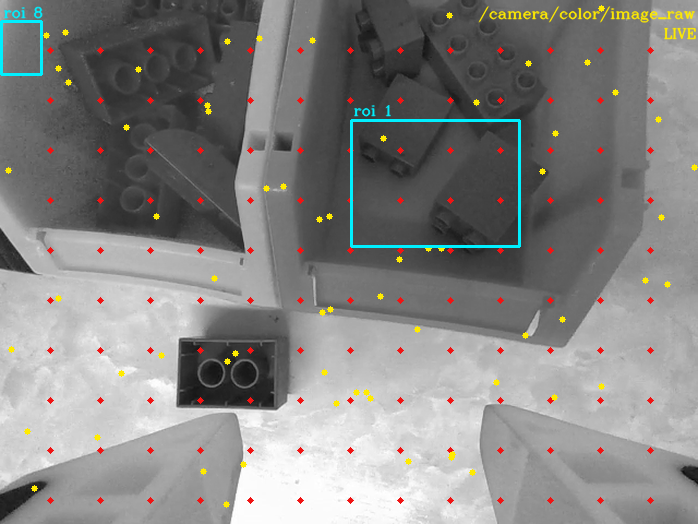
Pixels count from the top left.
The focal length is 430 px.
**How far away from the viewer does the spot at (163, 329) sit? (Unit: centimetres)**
22.3

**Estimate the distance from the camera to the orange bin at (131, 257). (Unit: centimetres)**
18.5

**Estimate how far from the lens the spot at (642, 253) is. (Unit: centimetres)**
20.3

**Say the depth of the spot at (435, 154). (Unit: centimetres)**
21.6

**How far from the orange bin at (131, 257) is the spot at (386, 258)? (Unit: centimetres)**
11.7

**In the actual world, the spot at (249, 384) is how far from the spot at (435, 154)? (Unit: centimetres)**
14.4

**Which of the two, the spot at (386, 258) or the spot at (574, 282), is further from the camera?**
spot at (386, 258)

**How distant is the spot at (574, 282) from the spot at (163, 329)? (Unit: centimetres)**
19.5

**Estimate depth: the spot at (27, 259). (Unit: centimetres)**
19.2

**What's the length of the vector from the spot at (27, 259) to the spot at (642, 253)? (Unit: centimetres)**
28.9

